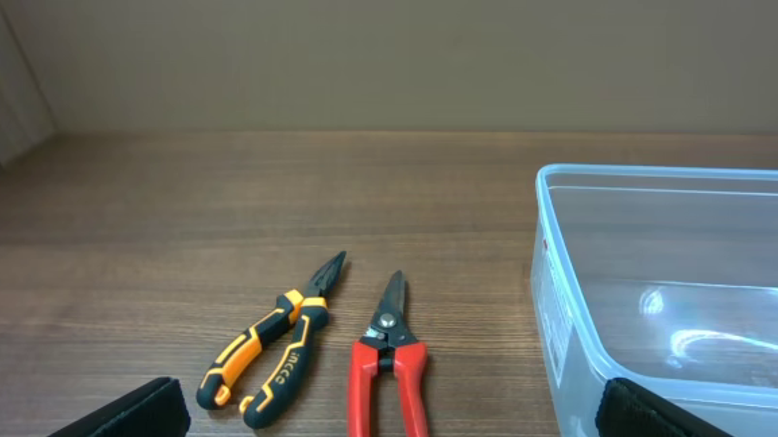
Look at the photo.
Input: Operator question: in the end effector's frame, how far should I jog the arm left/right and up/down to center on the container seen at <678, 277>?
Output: 22.4 centimeters to the right; 10.3 centimeters down
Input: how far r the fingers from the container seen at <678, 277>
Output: 33.5 centimeters
